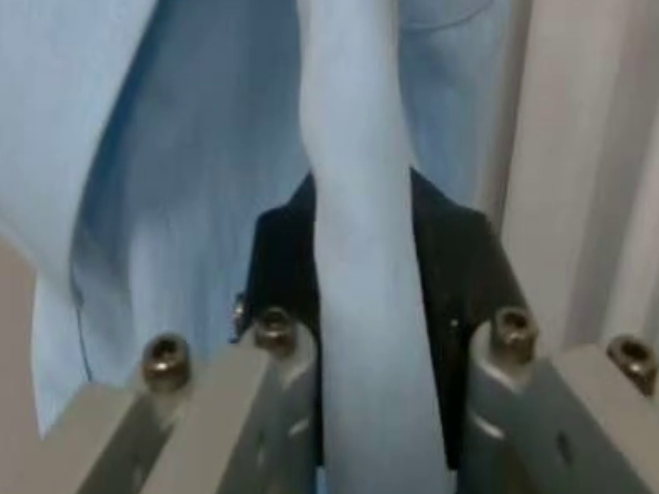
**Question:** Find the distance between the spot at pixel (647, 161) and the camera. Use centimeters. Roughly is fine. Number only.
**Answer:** 39

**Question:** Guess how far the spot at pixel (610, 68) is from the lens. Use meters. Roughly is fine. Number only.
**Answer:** 0.39

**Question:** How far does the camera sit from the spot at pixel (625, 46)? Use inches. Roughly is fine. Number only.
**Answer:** 15

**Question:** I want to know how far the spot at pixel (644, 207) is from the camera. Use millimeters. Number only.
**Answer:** 403

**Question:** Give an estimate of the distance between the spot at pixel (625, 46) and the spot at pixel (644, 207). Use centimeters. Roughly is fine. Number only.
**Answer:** 9

